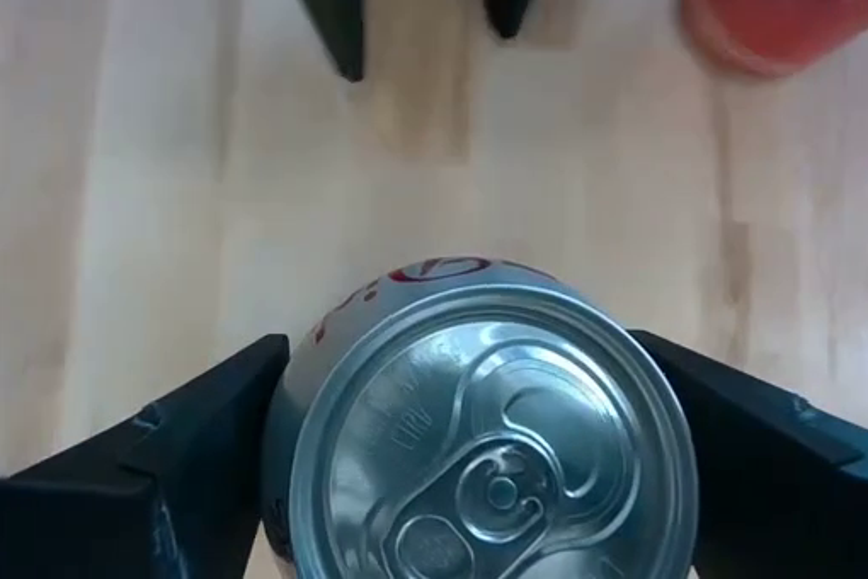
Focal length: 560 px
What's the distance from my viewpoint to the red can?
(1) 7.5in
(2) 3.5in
(1) 7.5in
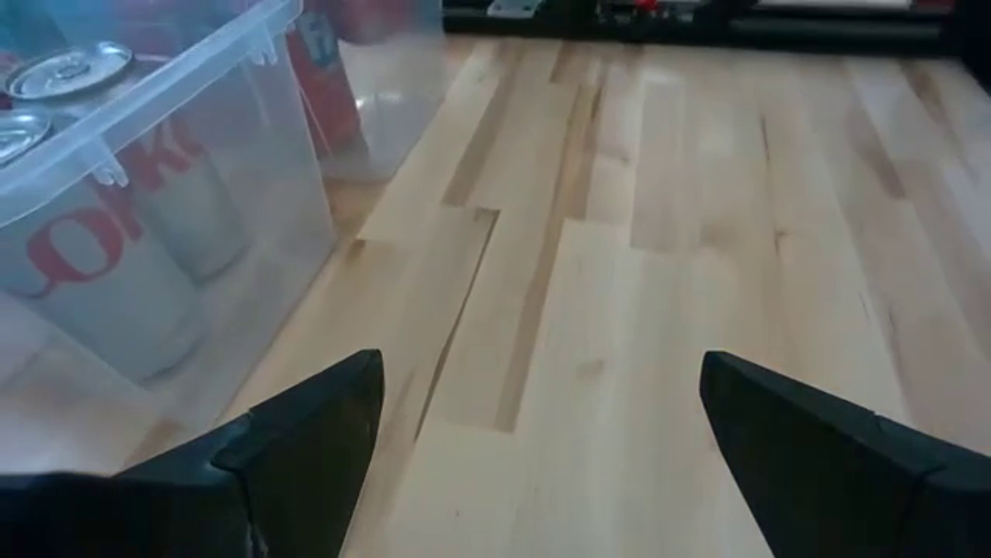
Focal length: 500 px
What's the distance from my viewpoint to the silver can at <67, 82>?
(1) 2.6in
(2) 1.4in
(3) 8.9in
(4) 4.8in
(3) 8.9in
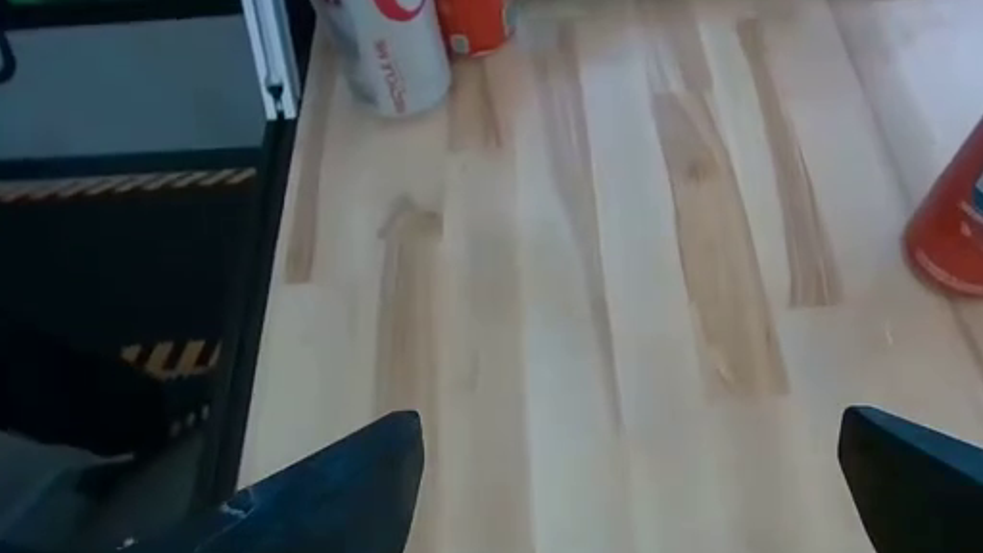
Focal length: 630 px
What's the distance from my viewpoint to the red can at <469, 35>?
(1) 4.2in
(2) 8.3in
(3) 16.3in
(3) 16.3in
